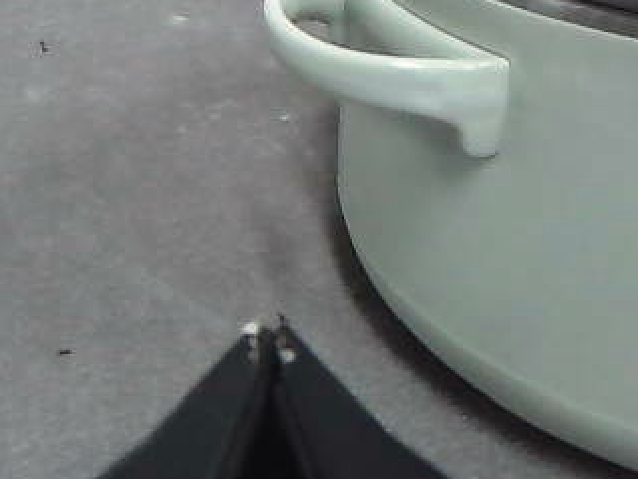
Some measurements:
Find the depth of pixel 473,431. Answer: 27.6 cm
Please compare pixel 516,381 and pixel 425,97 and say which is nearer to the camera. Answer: pixel 425,97
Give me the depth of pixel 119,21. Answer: 51.3 cm
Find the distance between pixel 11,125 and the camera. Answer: 42.3 cm
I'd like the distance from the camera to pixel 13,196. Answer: 37.8 cm
